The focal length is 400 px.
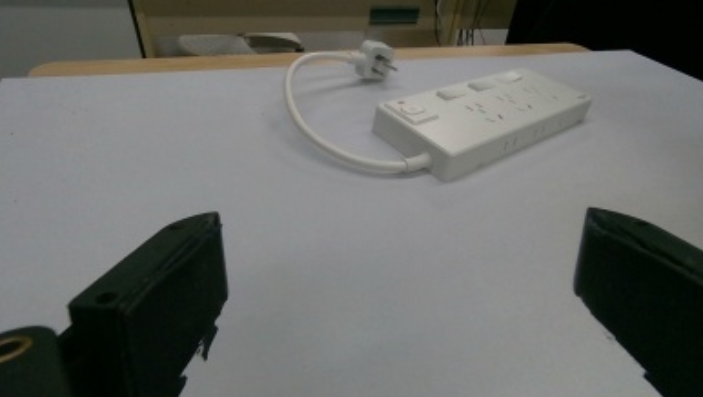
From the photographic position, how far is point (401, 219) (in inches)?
10.12

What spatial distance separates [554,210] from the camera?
27.8 centimetres

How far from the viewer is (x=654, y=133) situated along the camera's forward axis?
39.0 centimetres

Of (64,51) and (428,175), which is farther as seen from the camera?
(64,51)

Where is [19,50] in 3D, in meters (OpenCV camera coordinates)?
(-0.961, -0.429, 1.162)

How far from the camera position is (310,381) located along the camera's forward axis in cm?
16.9

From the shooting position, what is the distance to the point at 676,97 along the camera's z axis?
0.47 meters

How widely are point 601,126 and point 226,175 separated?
362 mm

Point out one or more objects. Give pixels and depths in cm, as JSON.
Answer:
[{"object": "strip", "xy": [481, 121], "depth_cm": 32.4}]

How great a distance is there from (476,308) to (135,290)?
0.18 m

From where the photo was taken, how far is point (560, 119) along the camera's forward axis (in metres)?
0.36

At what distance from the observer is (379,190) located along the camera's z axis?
0.28 meters

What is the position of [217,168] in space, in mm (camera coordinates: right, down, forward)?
(-95, -21, 282)

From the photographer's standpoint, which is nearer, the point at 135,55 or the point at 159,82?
the point at 159,82

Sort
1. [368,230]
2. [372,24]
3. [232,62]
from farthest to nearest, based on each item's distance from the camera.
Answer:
[372,24] → [232,62] → [368,230]

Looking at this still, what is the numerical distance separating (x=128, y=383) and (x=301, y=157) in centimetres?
24.7

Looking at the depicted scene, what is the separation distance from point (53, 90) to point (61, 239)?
7.89 inches

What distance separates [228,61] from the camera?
1.586 feet
